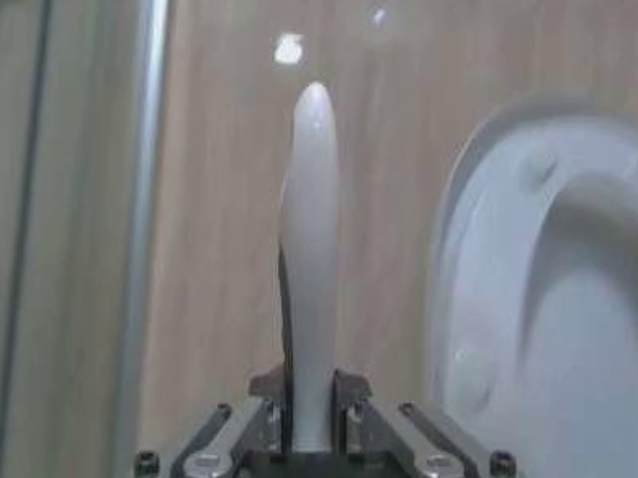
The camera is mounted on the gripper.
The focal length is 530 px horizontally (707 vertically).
What's farther from the viewpoint: the point at 193,264 or the point at 516,274?
Answer: The point at 193,264 is the farther one.
What's the range from the camera to the point at 143,351?
Answer: It's about 915mm away.
Out of the point at 558,436 and the point at 424,112, which one is the farther away?
Answer: The point at 424,112 sits farther back.
